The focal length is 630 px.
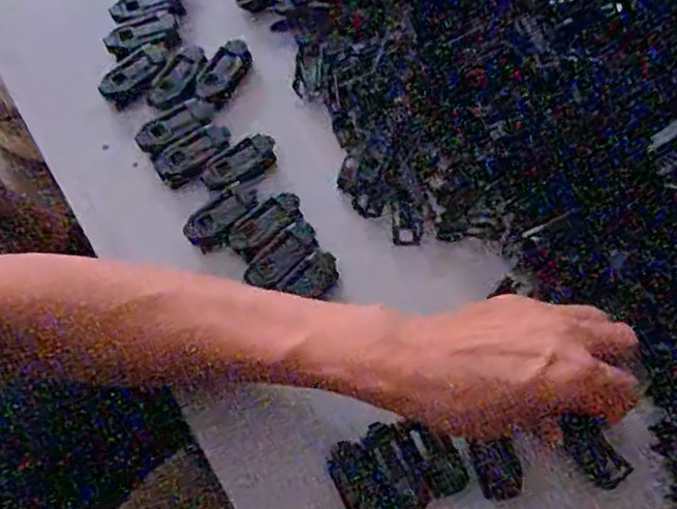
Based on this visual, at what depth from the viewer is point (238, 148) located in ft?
1.326

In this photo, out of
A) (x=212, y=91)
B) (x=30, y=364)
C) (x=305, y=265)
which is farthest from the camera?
(x=212, y=91)

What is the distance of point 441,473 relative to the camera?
34.2 cm

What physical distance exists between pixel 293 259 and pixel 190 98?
0.426 ft

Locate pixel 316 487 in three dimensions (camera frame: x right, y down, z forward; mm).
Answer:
(-12, 127, 342)

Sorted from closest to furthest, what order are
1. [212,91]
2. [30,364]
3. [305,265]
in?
[30,364], [305,265], [212,91]

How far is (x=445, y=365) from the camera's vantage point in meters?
0.293

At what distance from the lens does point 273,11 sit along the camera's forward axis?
1.443ft

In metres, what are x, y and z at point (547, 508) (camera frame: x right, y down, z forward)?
(0.112, 0.136, 0.335)

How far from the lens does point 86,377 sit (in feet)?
0.974

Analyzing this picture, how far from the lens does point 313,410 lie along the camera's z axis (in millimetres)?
340

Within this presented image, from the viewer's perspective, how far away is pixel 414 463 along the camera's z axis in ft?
1.126

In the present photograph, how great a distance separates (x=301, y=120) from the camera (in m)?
0.415

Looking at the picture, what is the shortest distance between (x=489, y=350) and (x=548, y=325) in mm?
32

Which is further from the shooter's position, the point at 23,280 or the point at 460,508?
the point at 460,508

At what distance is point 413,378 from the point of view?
0.292m

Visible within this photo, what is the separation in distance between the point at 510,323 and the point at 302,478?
0.464 ft

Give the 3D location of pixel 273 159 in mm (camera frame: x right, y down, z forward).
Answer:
(-41, -60, 404)

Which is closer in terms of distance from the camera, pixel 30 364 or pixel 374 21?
pixel 30 364

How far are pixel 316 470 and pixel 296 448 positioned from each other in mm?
17

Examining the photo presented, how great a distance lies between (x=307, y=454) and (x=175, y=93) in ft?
0.799

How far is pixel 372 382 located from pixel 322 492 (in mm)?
89
